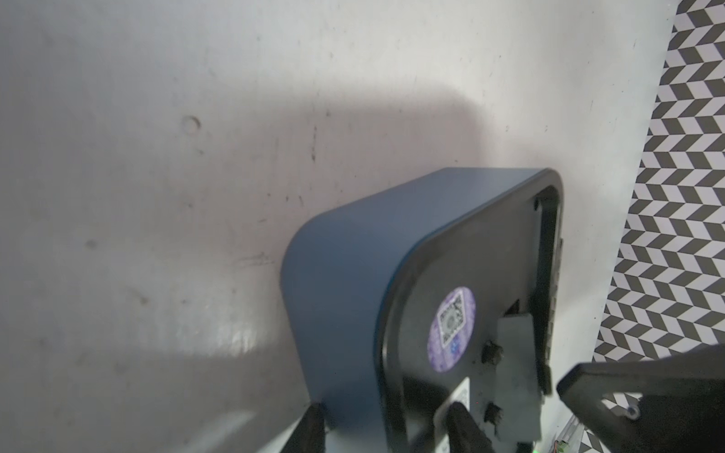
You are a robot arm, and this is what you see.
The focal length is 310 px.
Prompt: The spot at x=493, y=410 is how far from the camera, in inches?
Response: Approx. 5.1in.

Prompt: Measure how far the spot at x=326, y=147 and the spot at x=493, y=410 are from each other. [inches]
Response: Approx. 4.8in.

Prompt: Say which is nearer to the lens: the spot at x=326, y=147 or the spot at x=65, y=128.
Response: The spot at x=65, y=128.

Prompt: Does the gap between the lens and the spot at x=650, y=343 exceed 50in?
Response: No.

Prompt: Measured from the camera, is the spot at x=317, y=315 farther than the spot at x=668, y=428?
Response: No.

Prompt: What depth would a depth sensor at the camera report for the spot at x=208, y=203, in inches?
Response: Approx. 2.8in.

